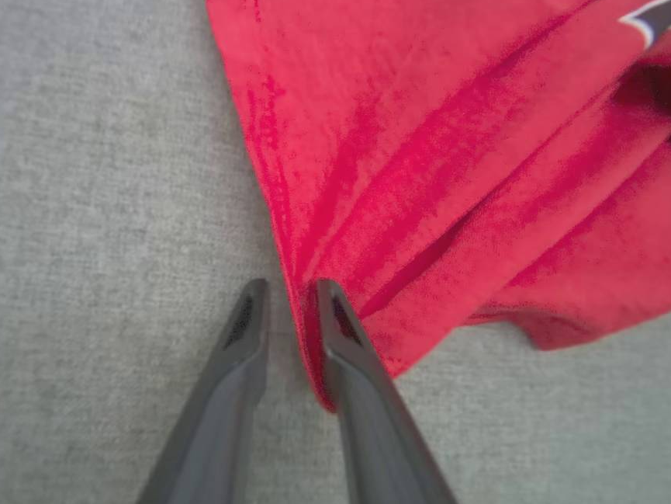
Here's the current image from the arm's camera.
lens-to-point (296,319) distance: 0.093 metres.
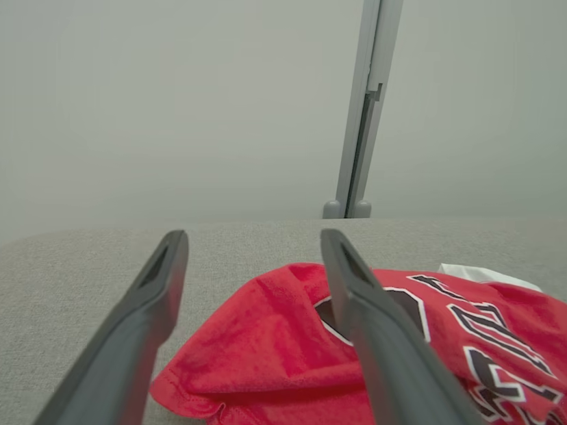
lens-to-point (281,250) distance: 0.393 metres.
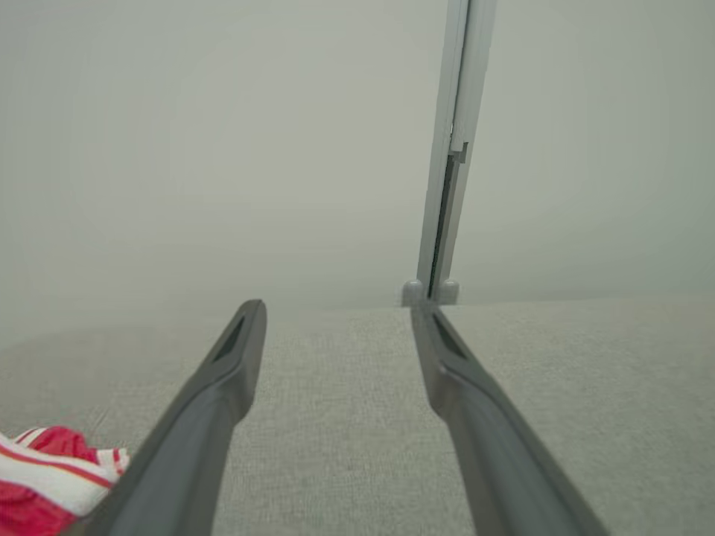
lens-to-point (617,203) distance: 0.722 metres.
